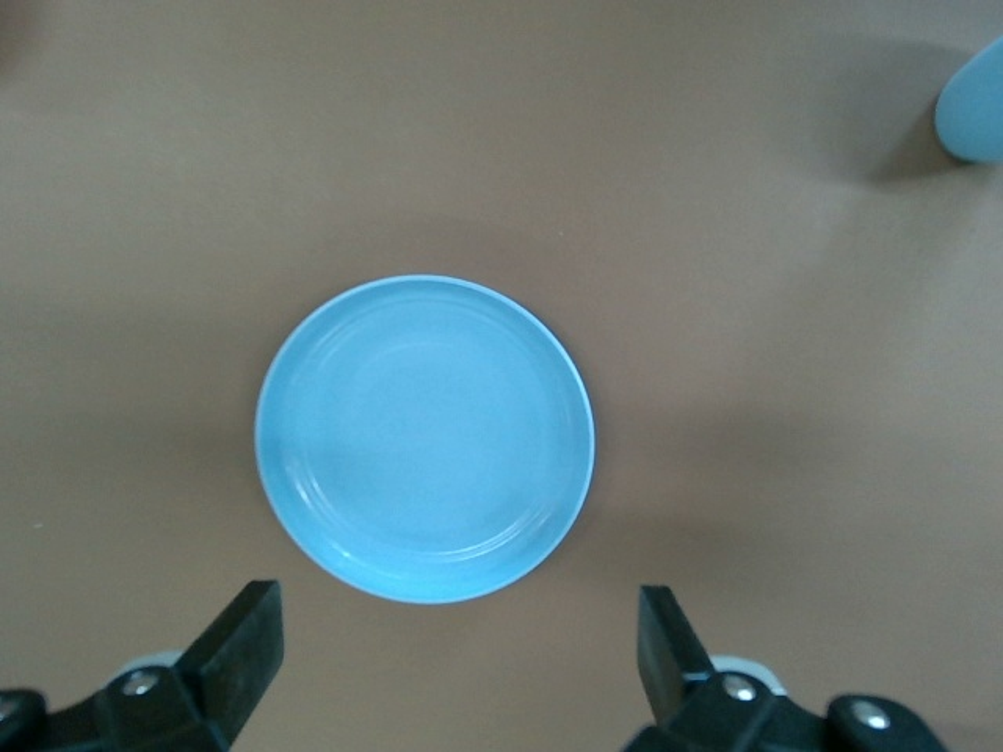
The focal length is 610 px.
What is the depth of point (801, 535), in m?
0.385
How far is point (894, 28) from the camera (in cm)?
33.4
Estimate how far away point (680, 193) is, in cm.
35.0
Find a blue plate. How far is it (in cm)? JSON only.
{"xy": [427, 441], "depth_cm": 37.4}
